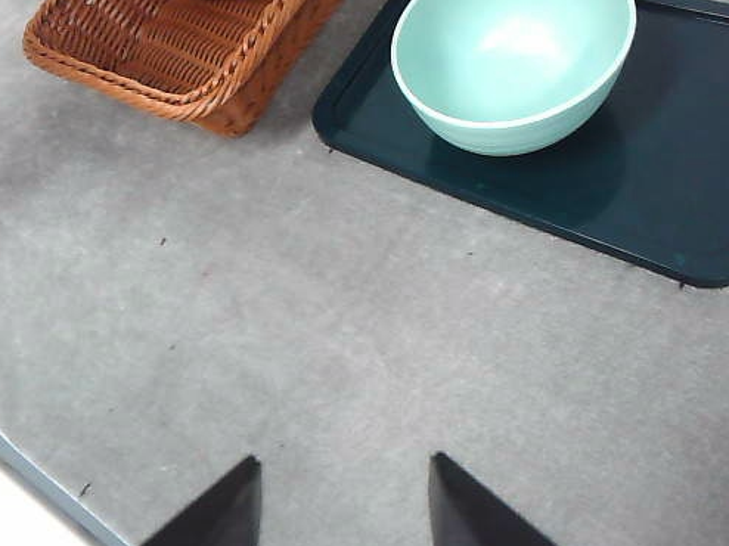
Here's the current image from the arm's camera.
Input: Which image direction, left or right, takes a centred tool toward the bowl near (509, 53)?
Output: Right.
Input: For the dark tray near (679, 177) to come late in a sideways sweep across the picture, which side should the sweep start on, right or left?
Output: Left.
